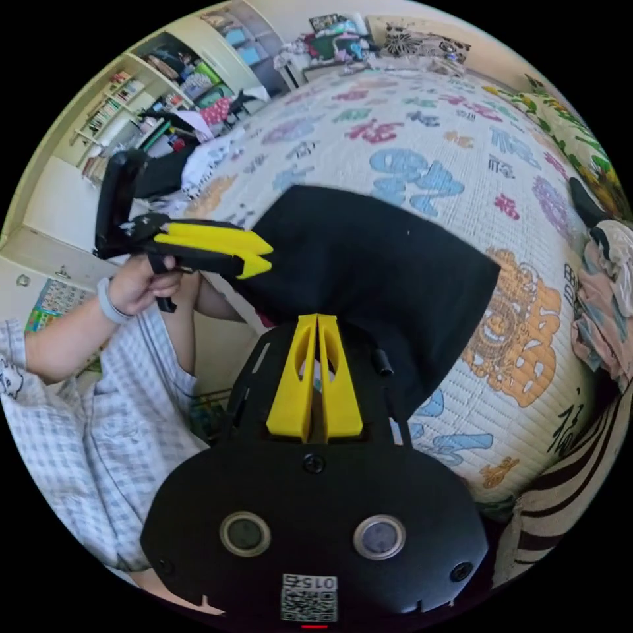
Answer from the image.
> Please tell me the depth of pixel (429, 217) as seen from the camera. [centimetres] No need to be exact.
Around 19 cm.
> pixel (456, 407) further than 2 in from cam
Yes.
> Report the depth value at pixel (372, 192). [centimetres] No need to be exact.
That's 22 cm.
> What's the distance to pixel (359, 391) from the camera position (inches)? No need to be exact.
Close to 3 in.
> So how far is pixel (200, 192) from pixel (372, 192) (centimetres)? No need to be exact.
Approximately 51 cm.
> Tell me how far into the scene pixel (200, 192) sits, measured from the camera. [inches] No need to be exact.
16 in or so.
